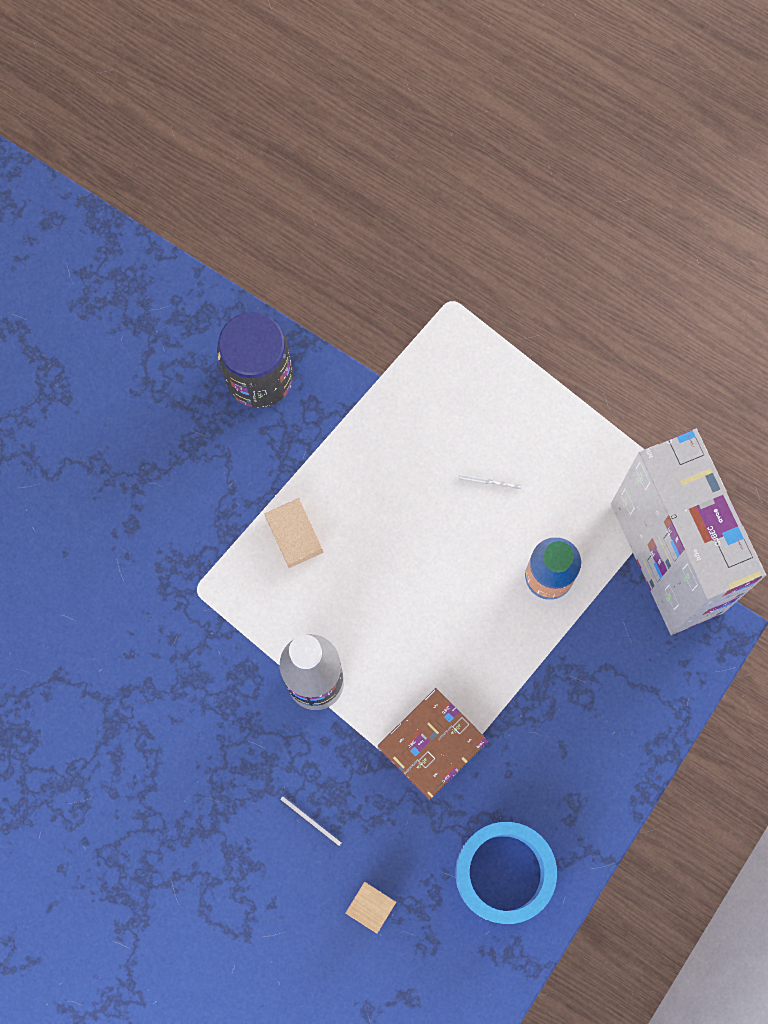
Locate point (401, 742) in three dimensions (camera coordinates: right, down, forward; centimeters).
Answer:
(1.8, 24.0, 176.9)

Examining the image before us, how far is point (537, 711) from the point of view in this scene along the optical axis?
1803mm

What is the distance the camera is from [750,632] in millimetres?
1820

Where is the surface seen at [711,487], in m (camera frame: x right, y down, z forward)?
(0.314, -0.024, 1.630)

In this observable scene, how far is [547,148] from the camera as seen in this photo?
8.685 feet

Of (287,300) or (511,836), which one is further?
(287,300)

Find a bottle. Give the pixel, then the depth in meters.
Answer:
(312, 671), 1.621 meters

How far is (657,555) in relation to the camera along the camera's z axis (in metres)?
1.733

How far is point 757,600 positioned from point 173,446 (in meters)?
1.012

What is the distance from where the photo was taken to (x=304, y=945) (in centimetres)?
175.0

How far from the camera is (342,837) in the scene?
1.774 meters

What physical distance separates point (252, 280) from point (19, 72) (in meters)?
0.511

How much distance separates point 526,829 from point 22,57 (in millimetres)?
1587

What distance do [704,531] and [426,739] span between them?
14.64 inches

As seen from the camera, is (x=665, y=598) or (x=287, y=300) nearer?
(x=665, y=598)

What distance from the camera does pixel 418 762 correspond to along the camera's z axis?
1.764 m

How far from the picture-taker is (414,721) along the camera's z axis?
5.820ft

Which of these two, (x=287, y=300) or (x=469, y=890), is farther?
(x=287, y=300)
